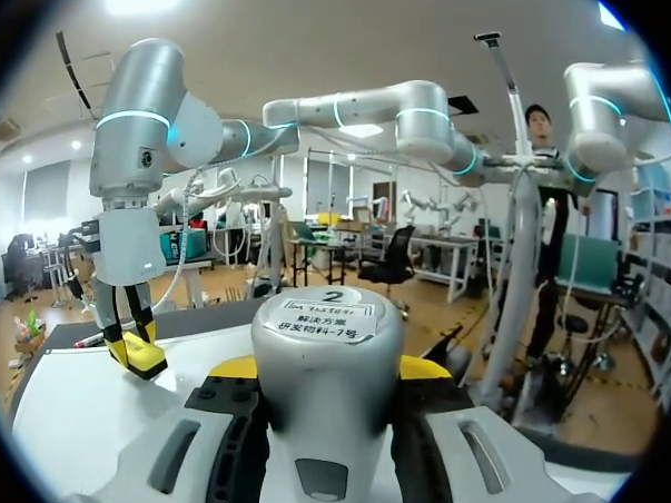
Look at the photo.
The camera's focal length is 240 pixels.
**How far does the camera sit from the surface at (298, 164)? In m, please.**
4.96 m, roughly.

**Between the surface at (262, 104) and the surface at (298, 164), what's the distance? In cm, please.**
Around 214 cm, point to point.

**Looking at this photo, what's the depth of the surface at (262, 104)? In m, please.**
It's about 2.85 m away.

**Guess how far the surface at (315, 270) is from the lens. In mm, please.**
3774 mm from the camera.

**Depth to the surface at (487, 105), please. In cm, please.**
Approximately 218 cm.

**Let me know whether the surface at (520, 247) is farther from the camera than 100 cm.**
no

